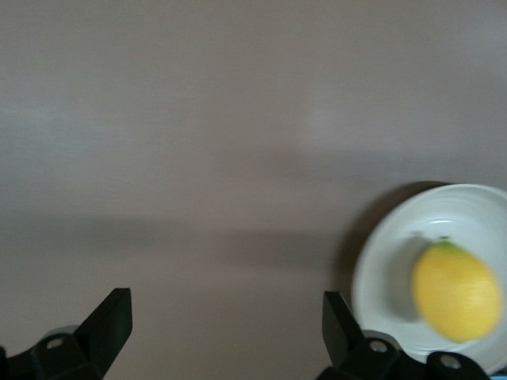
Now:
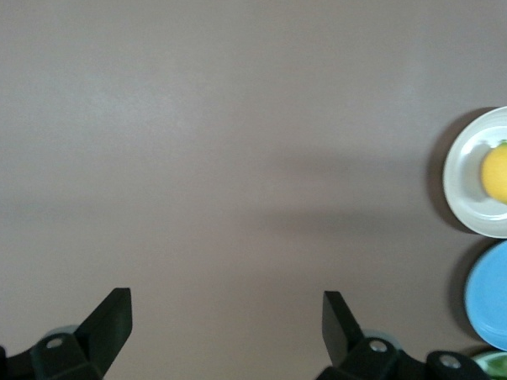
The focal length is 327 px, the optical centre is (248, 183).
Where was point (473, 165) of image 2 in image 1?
[401, 268]
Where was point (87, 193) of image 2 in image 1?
out of view
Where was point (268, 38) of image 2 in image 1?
[65, 60]
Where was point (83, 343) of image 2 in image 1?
on the gripper
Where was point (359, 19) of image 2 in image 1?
[219, 37]
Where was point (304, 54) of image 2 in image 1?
[128, 88]
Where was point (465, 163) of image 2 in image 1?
[388, 266]
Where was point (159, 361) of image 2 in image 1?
out of view
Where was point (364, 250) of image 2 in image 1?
out of view
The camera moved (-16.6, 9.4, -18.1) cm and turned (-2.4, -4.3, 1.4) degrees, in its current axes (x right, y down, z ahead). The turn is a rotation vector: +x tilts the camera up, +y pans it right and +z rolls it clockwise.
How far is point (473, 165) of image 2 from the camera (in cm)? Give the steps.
In image 1: (401, 268)
Lens distortion: small
Without the rotation = (401, 268) rotated by (2.4, 4.3, -1.4) degrees = (432, 252)
Shift in y = 252 − 165 = 87 px
Pixels from centre = 252 − 183 = 69 px
Depth = (focal length × move down − pixels from centre × move ahead) / shift = (327 × 9.4 − 69 × (-18.1)) / 87 = (3073.8 − (-1248.9)) / 87 = 4322.7 / 87 = 49.7 cm
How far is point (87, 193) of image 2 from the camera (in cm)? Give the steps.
In image 1: out of view, so can't triangulate
Depth by eye ≈ 48.6 cm
